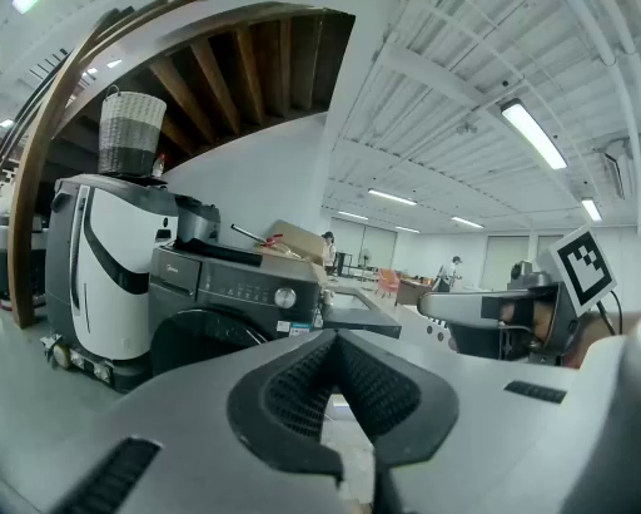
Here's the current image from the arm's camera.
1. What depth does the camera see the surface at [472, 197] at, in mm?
3368 mm.
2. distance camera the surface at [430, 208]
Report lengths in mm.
4730 mm.
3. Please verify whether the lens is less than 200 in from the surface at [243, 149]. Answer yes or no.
Yes.
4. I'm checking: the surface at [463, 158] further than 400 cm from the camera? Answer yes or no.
No.
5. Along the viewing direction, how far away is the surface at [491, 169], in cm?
219.1 cm.
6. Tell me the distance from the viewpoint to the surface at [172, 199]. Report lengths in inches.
34.7 in.
